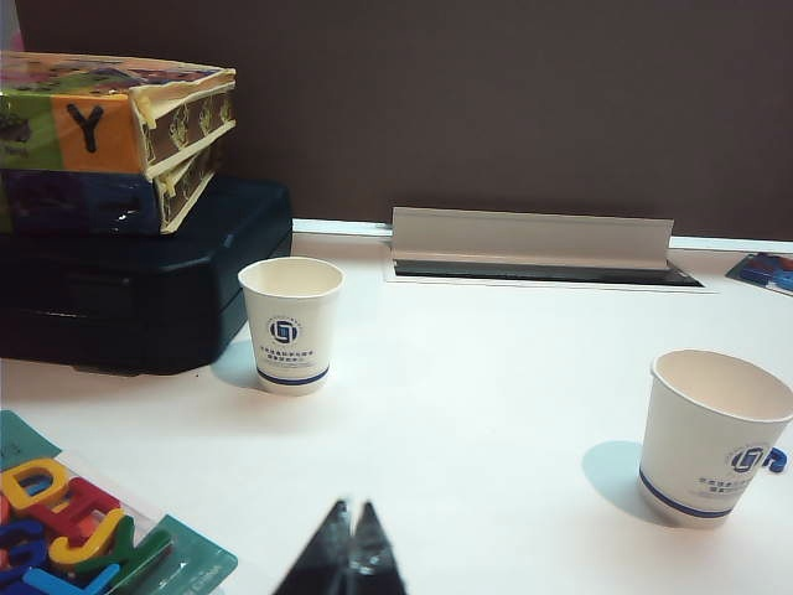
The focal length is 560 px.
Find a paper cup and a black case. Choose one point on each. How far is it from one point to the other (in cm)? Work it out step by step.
Paper cup: at (711, 455), depth ≈ 29.9 cm
Black case: at (114, 304), depth ≈ 39.8 cm
Difference across the image ≈ 37.5 cm
Depth difference = 39.8 - 29.9 = 9.9 cm
Straight-line distance = √(difference across the image² + depth difference²) = √(37.5² + 9.9²) = 38.8 cm
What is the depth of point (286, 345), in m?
0.388
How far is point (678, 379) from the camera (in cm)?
34.5
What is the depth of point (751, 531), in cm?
32.8
